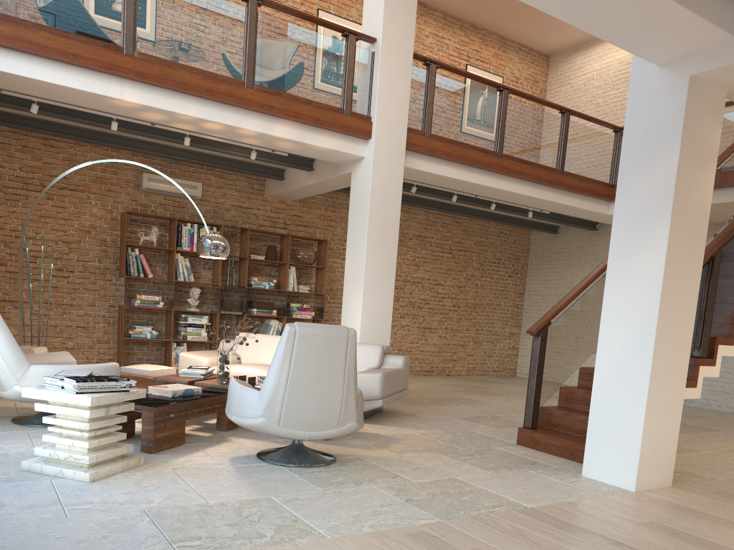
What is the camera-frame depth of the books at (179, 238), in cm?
879.5
